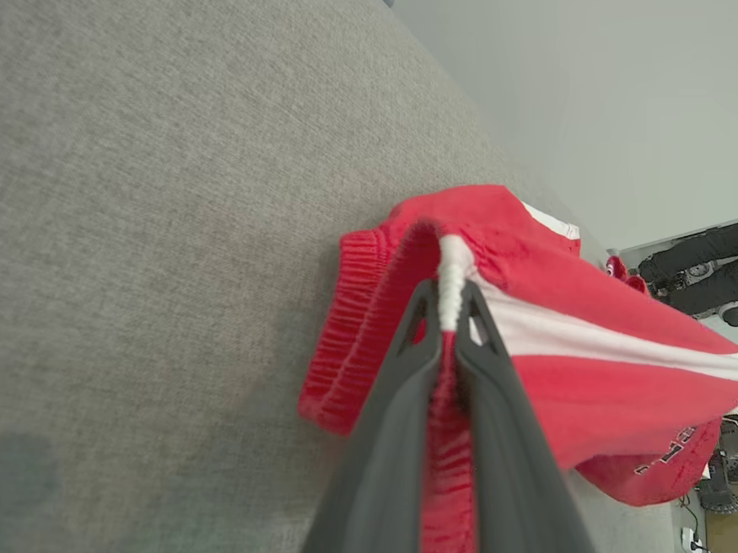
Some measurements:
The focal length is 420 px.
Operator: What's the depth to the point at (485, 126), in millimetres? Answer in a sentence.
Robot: From the viewpoint of this photo, the point at (485, 126) is 341 millimetres away.
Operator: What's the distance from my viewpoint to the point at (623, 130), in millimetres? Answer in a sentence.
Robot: The depth of the point at (623, 130) is 698 millimetres.
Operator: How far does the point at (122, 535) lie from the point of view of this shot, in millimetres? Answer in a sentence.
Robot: The distance from the camera to the point at (122, 535) is 113 millimetres.
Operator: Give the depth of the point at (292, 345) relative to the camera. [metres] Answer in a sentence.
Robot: From the lens, the point at (292, 345) is about 0.155 metres away.
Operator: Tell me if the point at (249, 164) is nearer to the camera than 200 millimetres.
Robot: yep
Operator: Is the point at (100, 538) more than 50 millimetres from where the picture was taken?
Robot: yep
